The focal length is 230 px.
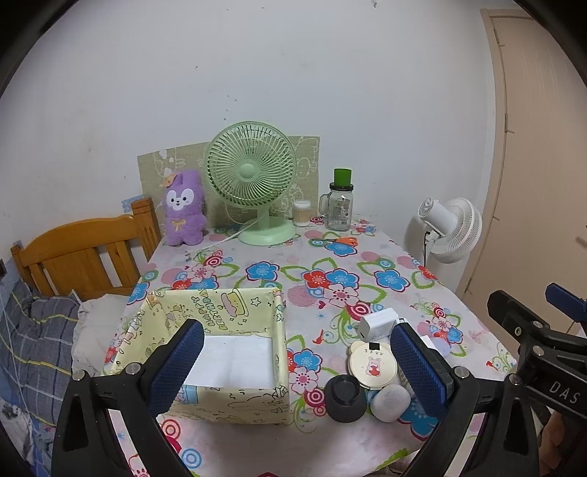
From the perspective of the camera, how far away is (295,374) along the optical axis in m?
0.285

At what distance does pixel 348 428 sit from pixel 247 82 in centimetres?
81.8

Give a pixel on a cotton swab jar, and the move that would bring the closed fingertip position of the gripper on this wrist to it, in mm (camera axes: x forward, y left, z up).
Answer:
(301,212), offset (567, -17, 172)

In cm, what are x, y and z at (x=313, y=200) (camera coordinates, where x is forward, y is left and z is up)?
(76.7, -6.1, 19.4)

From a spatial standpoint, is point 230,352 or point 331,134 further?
point 331,134

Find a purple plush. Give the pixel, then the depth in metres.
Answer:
[183, 212], 0.573 metres

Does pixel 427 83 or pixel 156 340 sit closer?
pixel 156 340

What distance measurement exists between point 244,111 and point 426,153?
0.731 meters

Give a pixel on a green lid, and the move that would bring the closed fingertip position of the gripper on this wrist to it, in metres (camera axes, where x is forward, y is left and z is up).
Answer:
(342, 178), offset (0.480, -0.135, 0.260)

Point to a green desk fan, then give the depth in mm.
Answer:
(253, 183), 481 mm

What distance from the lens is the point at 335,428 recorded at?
0.212 metres

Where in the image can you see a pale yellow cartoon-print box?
(206,352)

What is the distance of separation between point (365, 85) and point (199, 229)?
727mm

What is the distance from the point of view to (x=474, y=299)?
1.102m

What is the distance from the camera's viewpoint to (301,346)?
12.82 inches

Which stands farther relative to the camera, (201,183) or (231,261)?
(201,183)

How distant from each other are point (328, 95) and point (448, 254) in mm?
719

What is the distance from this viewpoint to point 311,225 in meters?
0.724

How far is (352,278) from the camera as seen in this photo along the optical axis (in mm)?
474

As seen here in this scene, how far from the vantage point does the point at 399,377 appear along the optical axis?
0.268 meters

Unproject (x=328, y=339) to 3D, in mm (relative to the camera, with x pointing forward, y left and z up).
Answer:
(337, -52, -131)

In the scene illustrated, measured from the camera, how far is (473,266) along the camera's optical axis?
3.610ft
